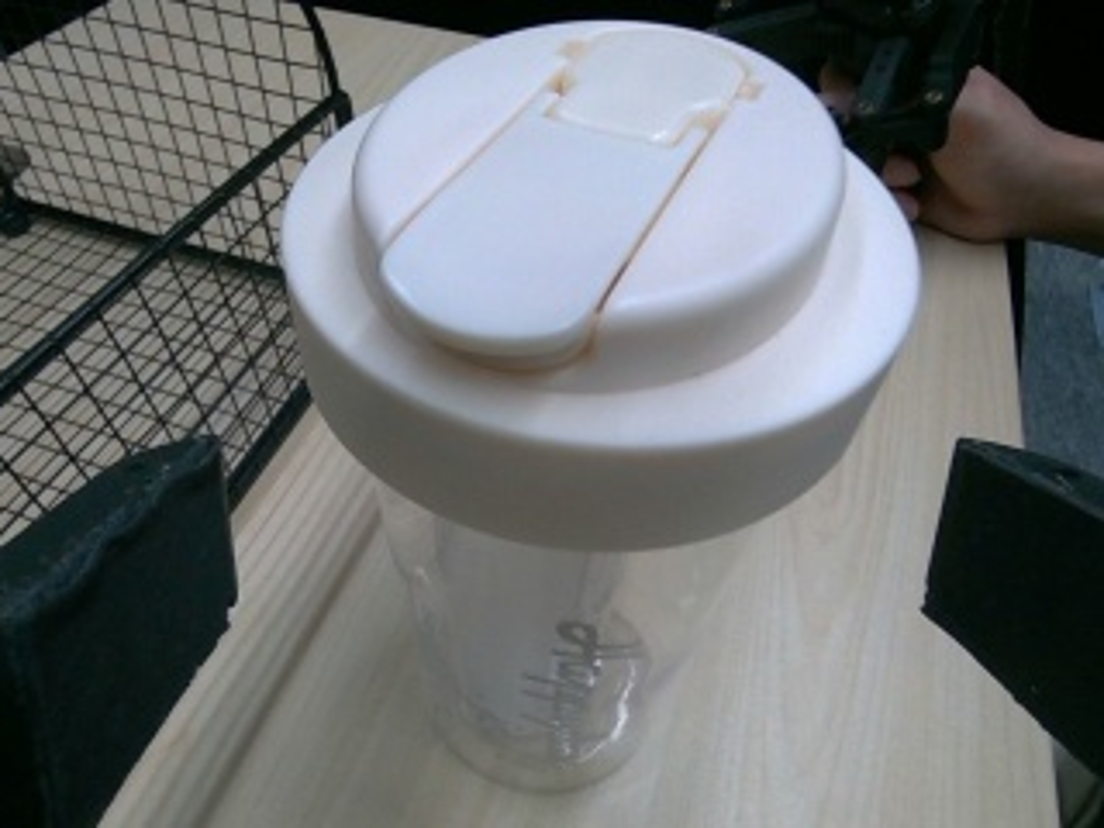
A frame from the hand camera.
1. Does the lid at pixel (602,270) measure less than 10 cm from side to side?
yes
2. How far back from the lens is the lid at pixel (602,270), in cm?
7.8 cm or so.
